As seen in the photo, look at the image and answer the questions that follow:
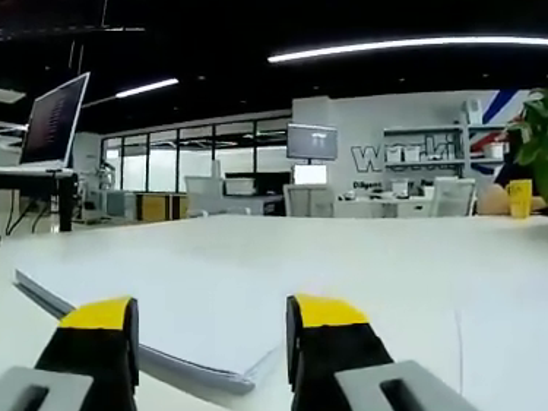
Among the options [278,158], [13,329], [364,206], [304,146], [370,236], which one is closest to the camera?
[13,329]

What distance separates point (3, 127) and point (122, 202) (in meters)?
2.92

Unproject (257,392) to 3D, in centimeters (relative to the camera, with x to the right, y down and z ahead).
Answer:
(-0.4, 11.0, 15.6)

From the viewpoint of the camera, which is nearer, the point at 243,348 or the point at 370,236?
the point at 243,348

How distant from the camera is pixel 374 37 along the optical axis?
3.40m

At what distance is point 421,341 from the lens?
20.5 centimetres

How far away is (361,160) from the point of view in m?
5.27

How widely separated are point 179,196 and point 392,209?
393.0 centimetres

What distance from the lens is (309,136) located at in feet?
10.67

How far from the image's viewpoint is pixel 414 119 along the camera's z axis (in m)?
4.87

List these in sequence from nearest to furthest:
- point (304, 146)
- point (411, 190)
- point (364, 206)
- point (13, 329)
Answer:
point (13, 329) < point (364, 206) < point (304, 146) < point (411, 190)

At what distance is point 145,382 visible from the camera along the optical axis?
151mm

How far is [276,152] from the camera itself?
219.13 inches

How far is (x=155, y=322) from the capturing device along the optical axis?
0.659 feet

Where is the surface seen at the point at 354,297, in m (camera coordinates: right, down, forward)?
(0.091, 0.101, 0.322)

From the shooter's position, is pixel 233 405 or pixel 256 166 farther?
pixel 256 166

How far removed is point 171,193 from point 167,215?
42.6cm

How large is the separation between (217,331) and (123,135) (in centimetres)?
574.0

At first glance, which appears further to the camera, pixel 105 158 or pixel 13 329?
pixel 105 158

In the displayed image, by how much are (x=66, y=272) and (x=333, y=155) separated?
126.81 inches

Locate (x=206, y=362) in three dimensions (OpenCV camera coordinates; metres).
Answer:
(-0.033, 0.089, 0.155)

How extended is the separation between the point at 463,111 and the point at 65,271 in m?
5.70

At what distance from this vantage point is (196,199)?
10.213 ft
